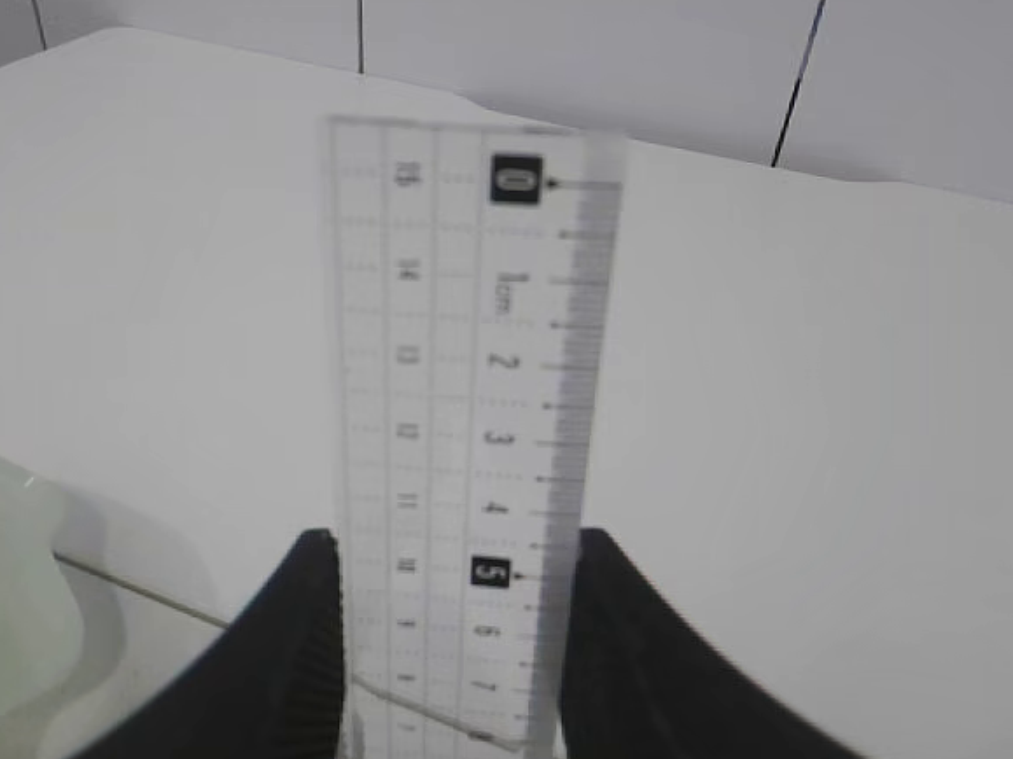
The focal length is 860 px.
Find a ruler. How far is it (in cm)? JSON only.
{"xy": [475, 233], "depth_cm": 8.6}
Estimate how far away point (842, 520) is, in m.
0.408
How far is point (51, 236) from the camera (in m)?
0.579
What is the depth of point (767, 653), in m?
0.346
